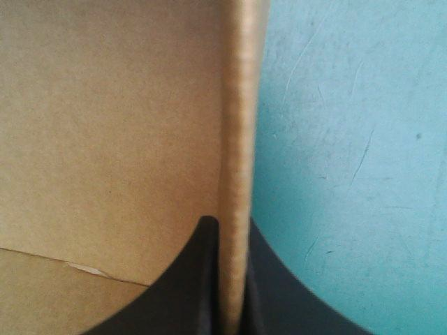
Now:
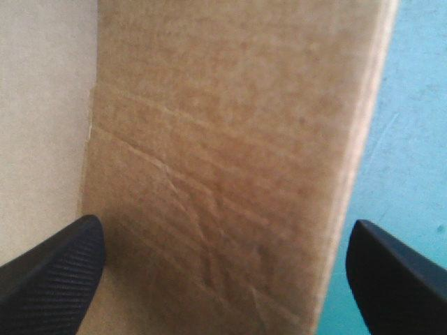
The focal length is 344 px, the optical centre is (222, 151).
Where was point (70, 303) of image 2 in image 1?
on the gripper
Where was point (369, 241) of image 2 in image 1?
on the gripper
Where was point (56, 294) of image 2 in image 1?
on the gripper
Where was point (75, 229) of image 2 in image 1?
on the gripper
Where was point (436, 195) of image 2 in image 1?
[411, 117]
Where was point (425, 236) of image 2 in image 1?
[412, 149]
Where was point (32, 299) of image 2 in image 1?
on the gripper
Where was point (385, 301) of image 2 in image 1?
on the gripper
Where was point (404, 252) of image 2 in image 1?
on the gripper
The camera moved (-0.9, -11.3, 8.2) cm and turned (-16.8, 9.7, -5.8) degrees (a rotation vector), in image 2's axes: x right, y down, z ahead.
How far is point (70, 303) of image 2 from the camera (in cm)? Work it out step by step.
Same point in image 1: it moves with the camera, so can't triangulate
Depth ≈ 9.9 cm
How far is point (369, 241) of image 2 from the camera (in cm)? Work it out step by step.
Same point in image 1: it moves with the camera, so can't triangulate
Depth ≈ 10.6 cm
